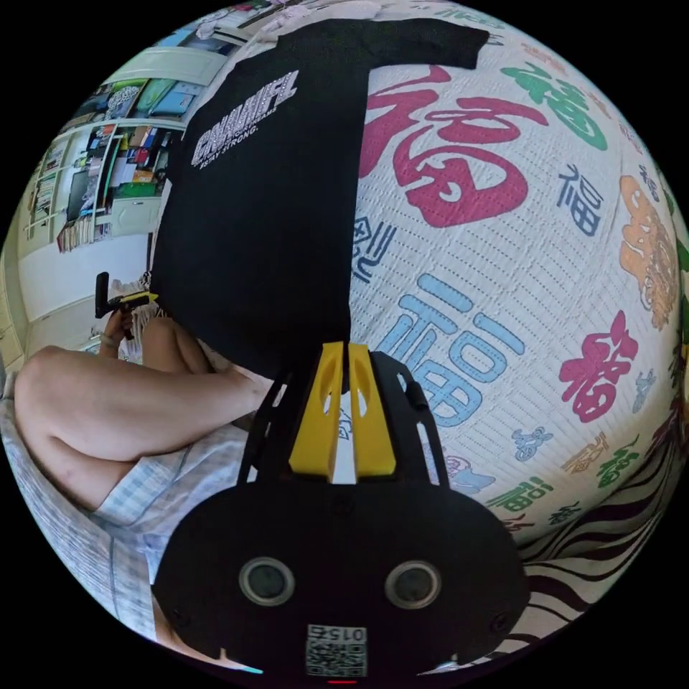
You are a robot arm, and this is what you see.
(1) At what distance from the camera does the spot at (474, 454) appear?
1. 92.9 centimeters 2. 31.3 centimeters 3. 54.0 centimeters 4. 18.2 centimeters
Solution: 4. 18.2 centimeters
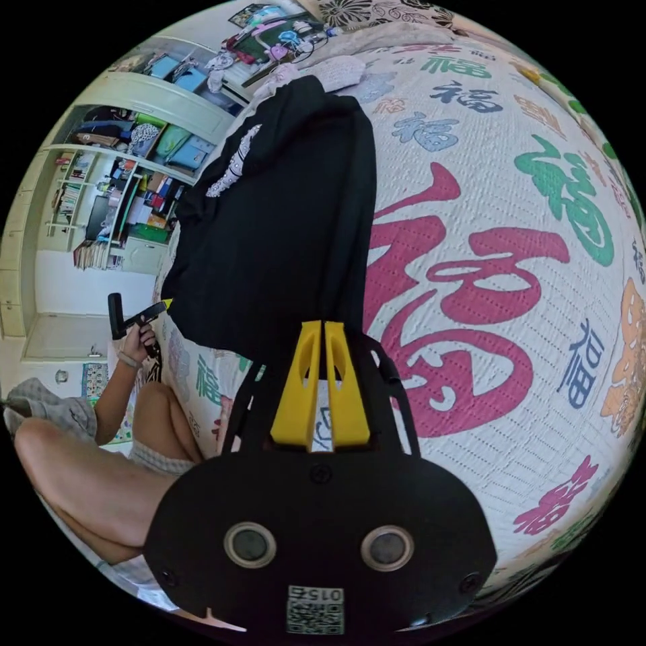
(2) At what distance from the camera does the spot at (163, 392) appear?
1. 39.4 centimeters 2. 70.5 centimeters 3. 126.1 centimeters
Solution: 1. 39.4 centimeters
